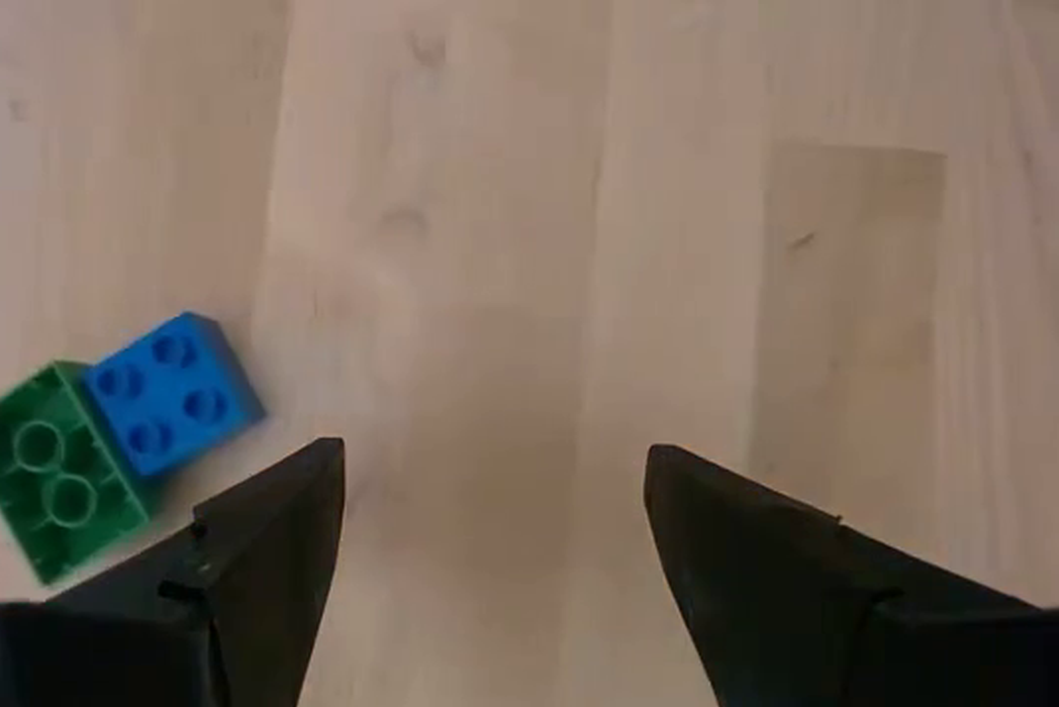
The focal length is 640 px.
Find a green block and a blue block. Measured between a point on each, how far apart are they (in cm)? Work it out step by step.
Green block: at (50, 470), depth ≈ 15.9 cm
Blue block: at (175, 393), depth ≈ 15.9 cm
Difference across the image ≈ 3.7 cm
Depth difference = 15.9 − 15.9 = 0.0 cm
Total distance = √(difference across the image² + depth difference²) = √(3.7² + 0.0²) = 3.7 cm
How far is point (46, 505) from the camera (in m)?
0.158
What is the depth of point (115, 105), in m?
0.185
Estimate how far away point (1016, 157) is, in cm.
17.5
